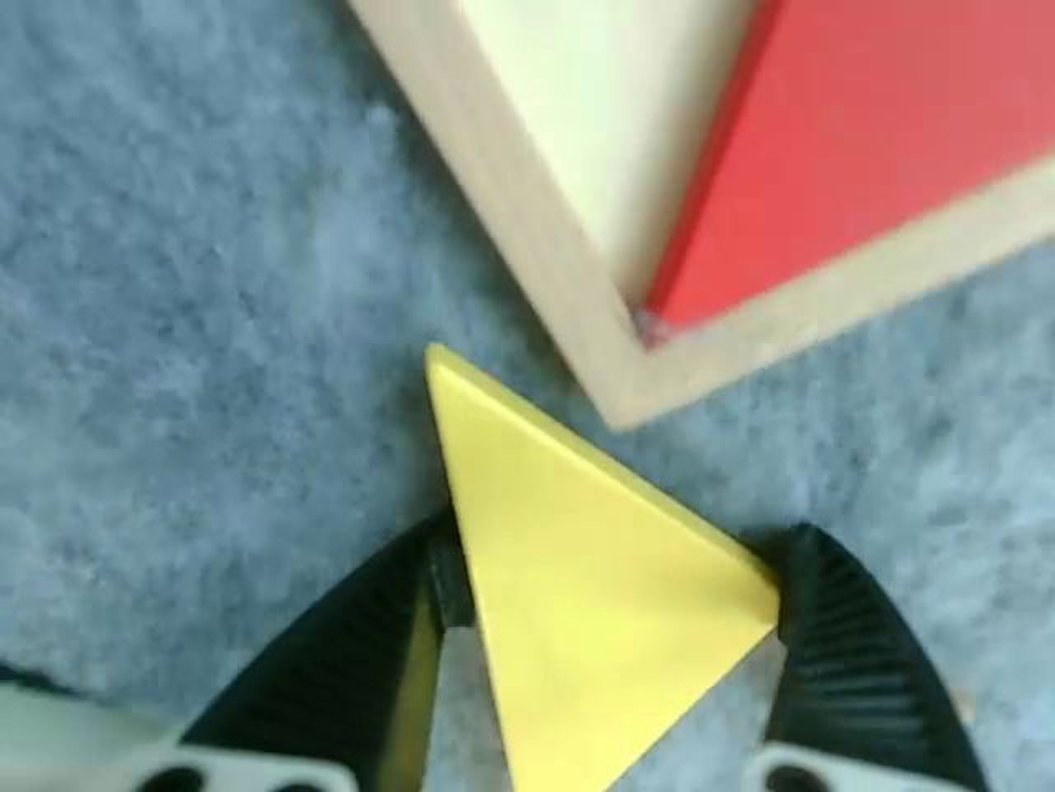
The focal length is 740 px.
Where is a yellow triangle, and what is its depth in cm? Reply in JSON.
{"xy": [617, 603], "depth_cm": 10.8}
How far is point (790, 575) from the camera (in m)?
0.104
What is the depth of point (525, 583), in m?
0.108
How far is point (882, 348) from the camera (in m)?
0.102
